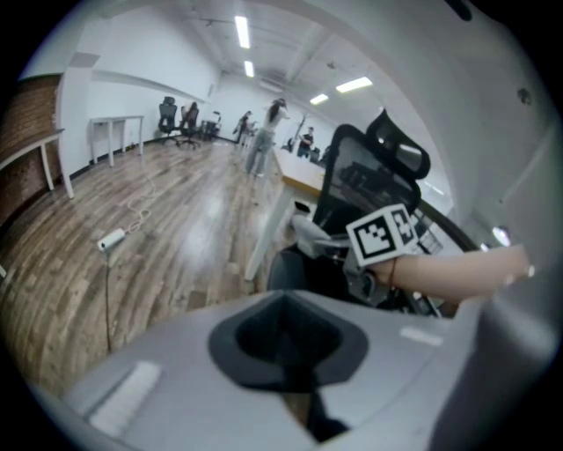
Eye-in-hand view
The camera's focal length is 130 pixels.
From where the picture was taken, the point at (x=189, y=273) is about 727 mm away.
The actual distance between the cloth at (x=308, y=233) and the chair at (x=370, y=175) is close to 337 mm.
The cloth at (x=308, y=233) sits 324 mm from the camera.
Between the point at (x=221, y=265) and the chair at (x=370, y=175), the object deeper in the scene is the point at (x=221, y=265).
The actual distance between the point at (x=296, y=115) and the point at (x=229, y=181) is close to 4435 mm.
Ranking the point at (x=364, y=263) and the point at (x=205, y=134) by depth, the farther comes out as the point at (x=205, y=134).
